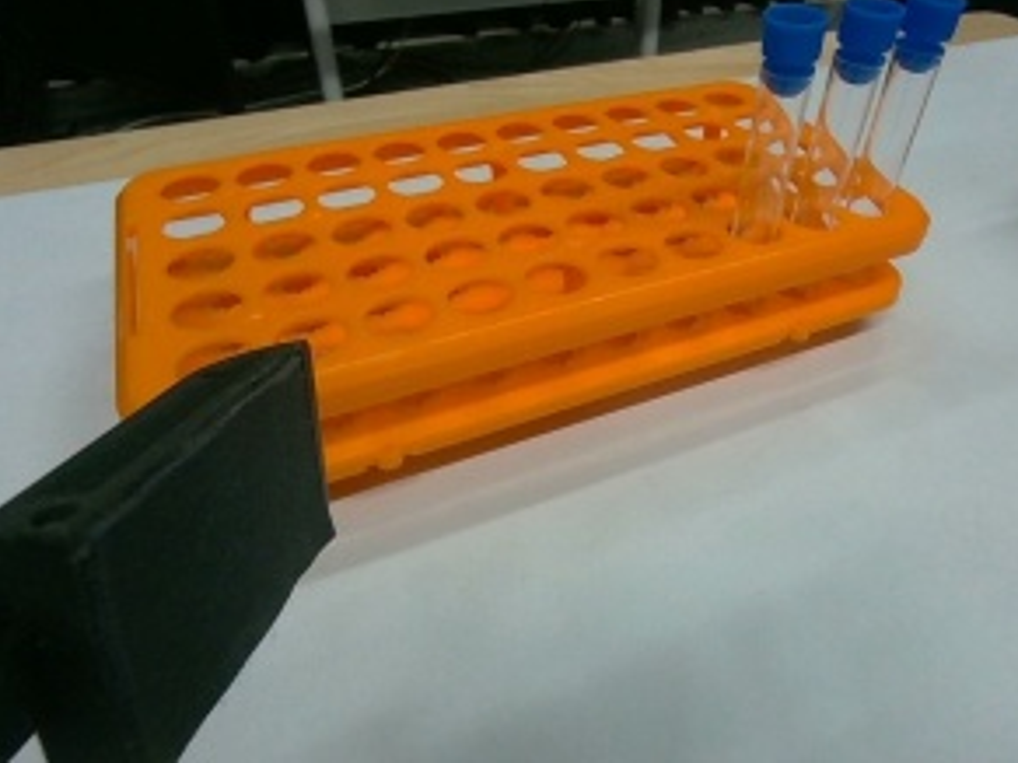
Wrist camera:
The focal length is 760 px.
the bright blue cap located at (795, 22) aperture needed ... 14 mm
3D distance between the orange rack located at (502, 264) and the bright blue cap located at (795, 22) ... 103 mm
